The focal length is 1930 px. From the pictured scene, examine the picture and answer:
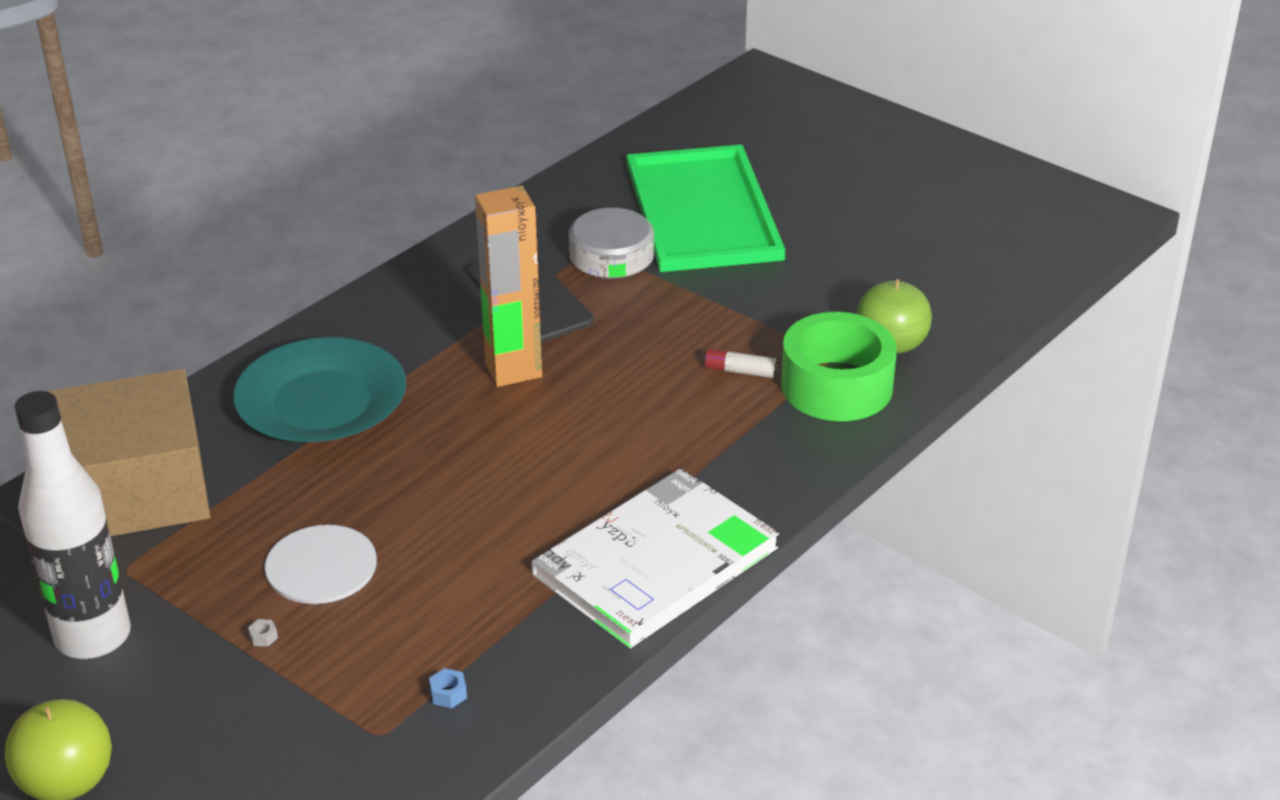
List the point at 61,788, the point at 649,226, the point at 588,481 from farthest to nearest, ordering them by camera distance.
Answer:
the point at 649,226 → the point at 588,481 → the point at 61,788

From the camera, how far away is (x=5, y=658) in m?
1.514

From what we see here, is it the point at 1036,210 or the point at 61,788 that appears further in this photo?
the point at 1036,210

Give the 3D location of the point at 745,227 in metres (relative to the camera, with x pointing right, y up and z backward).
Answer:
(0.109, 0.179, -1.997)

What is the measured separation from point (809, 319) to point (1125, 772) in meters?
0.820

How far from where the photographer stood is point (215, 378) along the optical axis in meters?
1.800

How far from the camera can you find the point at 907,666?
2411 mm

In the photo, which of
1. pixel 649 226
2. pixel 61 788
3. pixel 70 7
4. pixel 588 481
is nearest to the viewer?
pixel 61 788

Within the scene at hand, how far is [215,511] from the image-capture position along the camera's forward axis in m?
1.650

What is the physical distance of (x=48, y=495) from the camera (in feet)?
4.662

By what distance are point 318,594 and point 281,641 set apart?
0.179 ft

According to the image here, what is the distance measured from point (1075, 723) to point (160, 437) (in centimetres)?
123.4

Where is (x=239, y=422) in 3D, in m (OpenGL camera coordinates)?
(-0.363, -0.020, -1.748)

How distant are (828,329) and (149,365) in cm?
144.4

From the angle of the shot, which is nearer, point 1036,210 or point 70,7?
point 1036,210

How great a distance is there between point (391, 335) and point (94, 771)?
59.7 cm

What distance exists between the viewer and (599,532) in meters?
1.603

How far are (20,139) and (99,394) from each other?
195.5 centimetres

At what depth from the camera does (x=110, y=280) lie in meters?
3.088

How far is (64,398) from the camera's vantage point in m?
1.647

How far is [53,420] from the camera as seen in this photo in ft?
4.578

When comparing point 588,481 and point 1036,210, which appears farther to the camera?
point 1036,210

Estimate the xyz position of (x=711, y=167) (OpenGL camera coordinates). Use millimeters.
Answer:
(78, 252, -2091)
